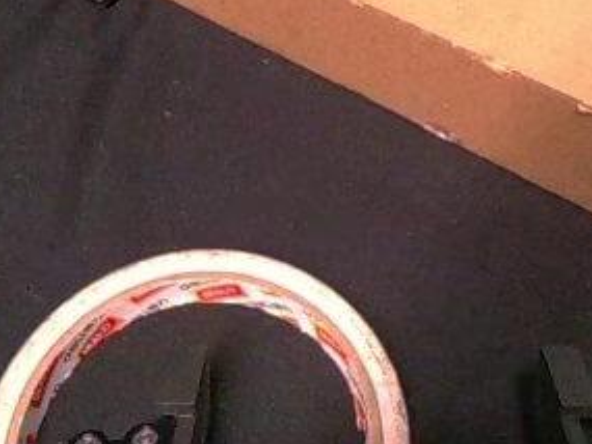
[INFO] the spot at (x=275, y=206) depth from viewpoint: 22.6 cm
[INFO] camera depth of the spot at (x=557, y=179): 22.1 cm
[INFO] lens-to-spot at (x=514, y=324) distance: 20.6 cm
[INFO] Euclidean the spot at (x=480, y=204)–the spot at (x=514, y=324): 3.6 cm
[INFO] distance between the spot at (x=557, y=179) and the spot at (x=414, y=189): 3.9 cm
